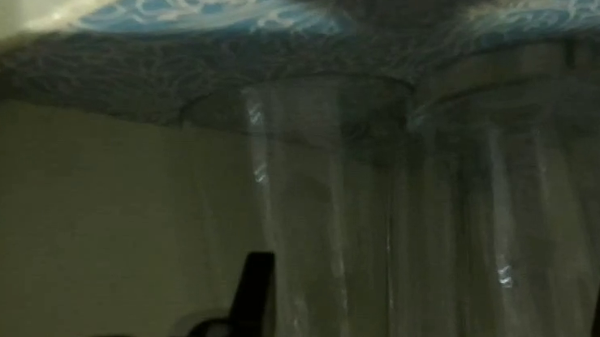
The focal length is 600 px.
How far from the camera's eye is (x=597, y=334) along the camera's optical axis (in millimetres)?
153

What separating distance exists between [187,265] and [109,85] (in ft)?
0.249

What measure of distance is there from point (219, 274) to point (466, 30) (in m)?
0.130

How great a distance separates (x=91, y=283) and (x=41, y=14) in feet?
0.293

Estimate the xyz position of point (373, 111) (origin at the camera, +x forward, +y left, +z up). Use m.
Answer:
(0.231, -0.028, 0.022)

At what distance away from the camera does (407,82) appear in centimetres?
20.1

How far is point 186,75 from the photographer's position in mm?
172

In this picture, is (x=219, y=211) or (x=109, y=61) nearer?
(x=109, y=61)

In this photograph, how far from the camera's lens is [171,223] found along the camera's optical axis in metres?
0.219

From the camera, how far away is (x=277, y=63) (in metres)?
0.170

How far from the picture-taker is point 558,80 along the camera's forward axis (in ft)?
0.573

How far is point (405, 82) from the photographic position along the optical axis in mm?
200

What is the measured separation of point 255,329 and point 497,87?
0.104m

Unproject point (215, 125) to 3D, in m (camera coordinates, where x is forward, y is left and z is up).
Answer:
(0.236, 0.033, 0.016)

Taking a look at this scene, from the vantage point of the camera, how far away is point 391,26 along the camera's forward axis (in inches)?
5.86

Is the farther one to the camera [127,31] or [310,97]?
[310,97]

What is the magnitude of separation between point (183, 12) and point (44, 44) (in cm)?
3.5

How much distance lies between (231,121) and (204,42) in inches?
3.26

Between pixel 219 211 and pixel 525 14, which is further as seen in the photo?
pixel 219 211

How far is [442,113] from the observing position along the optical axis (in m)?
0.197

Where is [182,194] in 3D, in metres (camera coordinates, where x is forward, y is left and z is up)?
(0.227, 0.044, -0.010)
